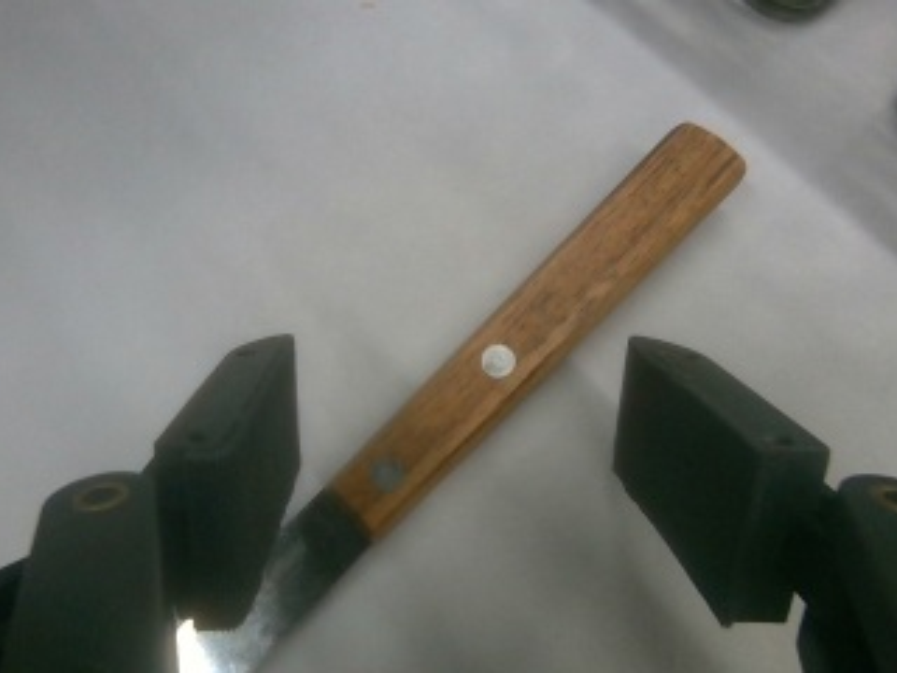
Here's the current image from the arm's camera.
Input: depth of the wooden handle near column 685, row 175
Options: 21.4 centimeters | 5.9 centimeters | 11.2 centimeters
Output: 11.2 centimeters
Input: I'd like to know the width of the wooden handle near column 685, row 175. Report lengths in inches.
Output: 0.5 inches.
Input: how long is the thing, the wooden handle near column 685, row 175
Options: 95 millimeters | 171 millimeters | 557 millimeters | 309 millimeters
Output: 95 millimeters
